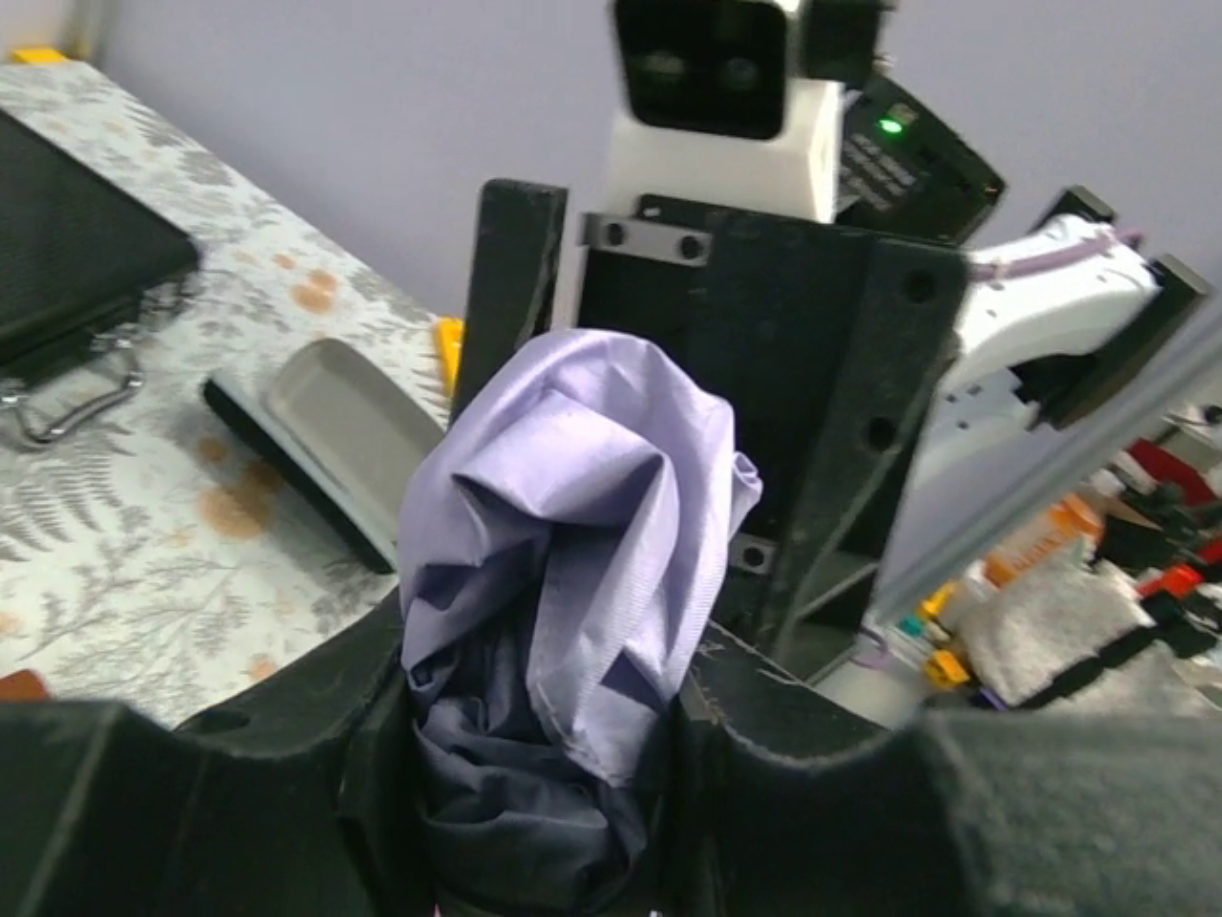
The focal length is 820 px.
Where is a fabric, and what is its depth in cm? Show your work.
Pixel: (581, 497)
Edge pixels: (399, 565), (687, 660)
Size in the image = √((687 - 399)² + (660 - 565)²) = 303 px
Physical size ≈ 3.4 cm
Depth = focal length · physical size / size in the image = 820 · 3.4 / 303 = 9.2 cm
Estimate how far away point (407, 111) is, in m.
0.787
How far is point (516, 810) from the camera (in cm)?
8.7
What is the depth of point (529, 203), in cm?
20.1
